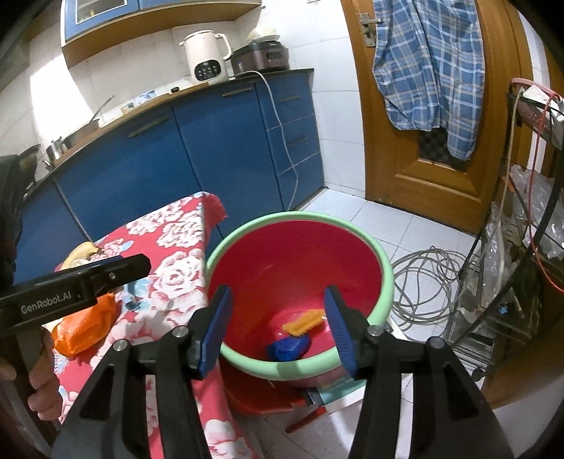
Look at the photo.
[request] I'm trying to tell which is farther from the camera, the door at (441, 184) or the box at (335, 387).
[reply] the door
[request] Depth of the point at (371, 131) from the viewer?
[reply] 92.0 cm
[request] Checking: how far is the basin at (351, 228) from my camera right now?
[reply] 29.7 cm
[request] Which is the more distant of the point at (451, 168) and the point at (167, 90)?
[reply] the point at (167, 90)
